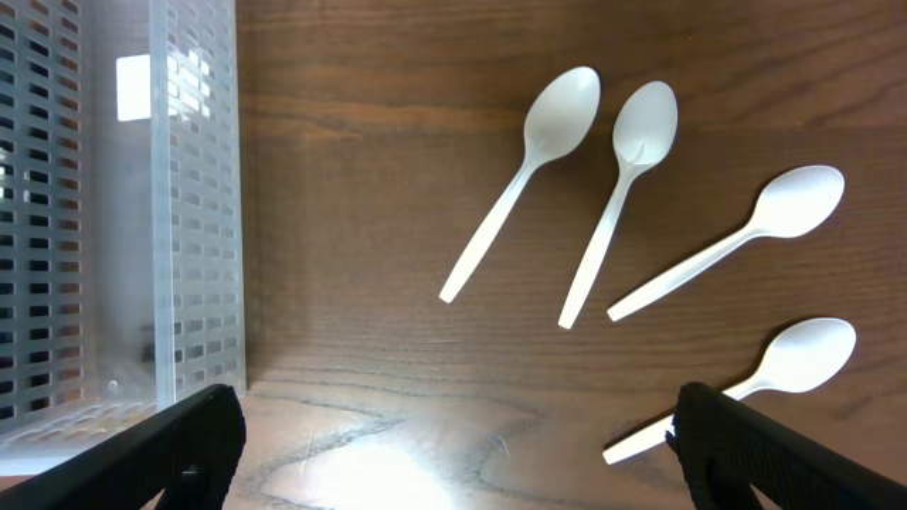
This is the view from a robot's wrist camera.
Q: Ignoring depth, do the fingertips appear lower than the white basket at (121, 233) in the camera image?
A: Yes.
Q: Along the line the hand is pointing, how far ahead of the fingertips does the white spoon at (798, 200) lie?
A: Roughly 7.8in.
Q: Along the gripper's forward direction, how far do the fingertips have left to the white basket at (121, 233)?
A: Roughly 8.1in.
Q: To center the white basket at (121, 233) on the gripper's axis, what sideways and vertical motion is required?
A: 8.6in left, 1.6in down.
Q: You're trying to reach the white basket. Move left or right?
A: Left.
